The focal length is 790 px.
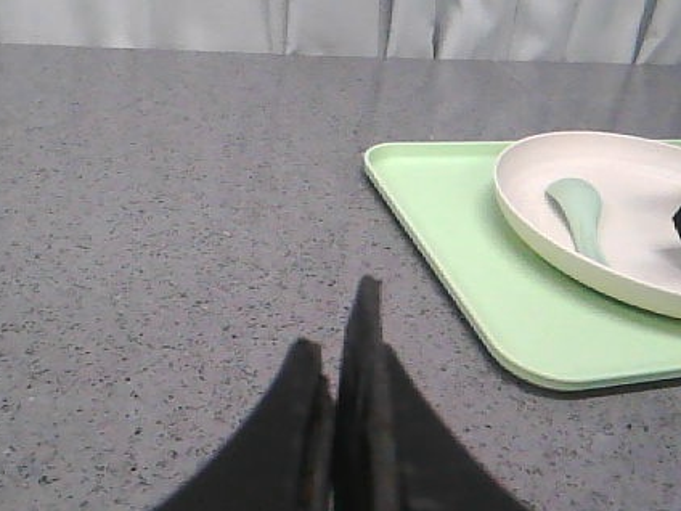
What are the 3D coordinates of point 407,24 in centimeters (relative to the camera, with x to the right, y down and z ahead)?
(6.9, -23.7, 80.2)

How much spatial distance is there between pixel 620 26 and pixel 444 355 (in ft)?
2.063

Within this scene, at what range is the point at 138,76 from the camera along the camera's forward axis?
680mm

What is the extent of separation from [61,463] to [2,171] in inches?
10.18

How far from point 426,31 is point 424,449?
77.4cm

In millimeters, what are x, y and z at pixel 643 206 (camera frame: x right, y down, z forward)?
(217, -35, 562)

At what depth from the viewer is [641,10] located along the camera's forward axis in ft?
2.876

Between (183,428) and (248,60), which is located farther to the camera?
(248,60)

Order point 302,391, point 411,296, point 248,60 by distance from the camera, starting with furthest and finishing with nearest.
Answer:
point 248,60
point 411,296
point 302,391

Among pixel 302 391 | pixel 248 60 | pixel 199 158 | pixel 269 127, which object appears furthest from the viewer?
pixel 248 60

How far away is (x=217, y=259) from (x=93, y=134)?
7.25 inches

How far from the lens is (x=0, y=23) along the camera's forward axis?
27.46 inches

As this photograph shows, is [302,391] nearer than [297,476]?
No

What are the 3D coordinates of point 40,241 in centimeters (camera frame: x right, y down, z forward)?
(-16.7, -0.8, 44.4)

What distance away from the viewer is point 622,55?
2.957 ft

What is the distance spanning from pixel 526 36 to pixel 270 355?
602mm

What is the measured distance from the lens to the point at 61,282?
41.6 cm

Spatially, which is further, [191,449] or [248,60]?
[248,60]

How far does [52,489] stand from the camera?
0.305m

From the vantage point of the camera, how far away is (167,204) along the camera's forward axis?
49.7 centimetres

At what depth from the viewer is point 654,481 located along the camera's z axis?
1.129 ft

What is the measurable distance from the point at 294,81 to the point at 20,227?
33.3 cm

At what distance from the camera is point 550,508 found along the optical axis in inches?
12.78
